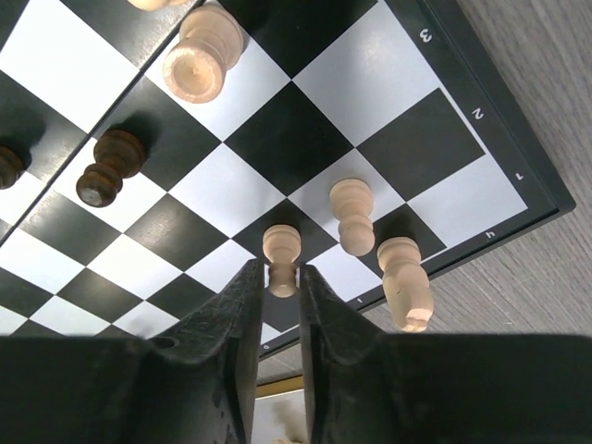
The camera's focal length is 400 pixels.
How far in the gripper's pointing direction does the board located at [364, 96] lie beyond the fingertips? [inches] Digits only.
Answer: 1.1
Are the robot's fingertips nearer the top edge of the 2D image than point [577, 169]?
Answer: no
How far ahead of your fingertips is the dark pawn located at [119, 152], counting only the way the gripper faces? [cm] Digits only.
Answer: 1.8
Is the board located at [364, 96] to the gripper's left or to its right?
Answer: right
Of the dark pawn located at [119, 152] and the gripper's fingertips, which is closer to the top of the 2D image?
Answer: the dark pawn located at [119, 152]
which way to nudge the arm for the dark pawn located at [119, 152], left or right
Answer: left
